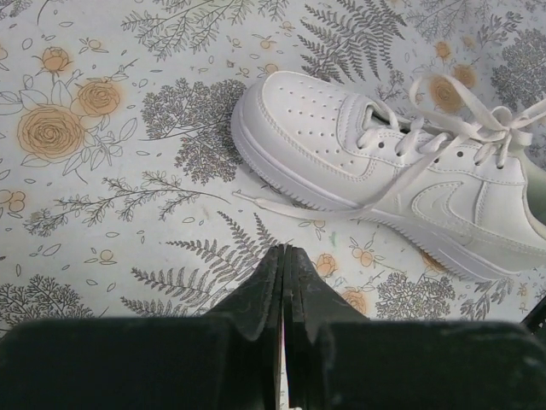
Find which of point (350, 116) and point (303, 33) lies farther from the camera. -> Point (303, 33)
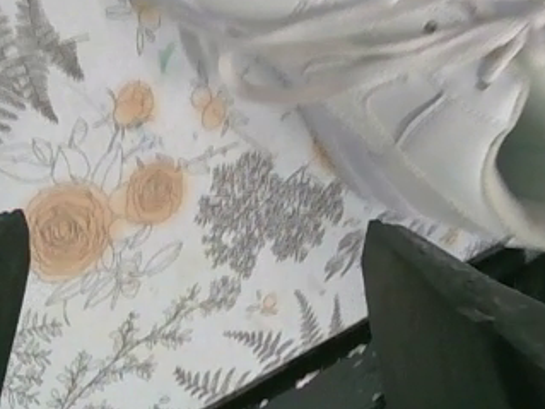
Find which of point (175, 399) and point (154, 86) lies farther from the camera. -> Point (175, 399)
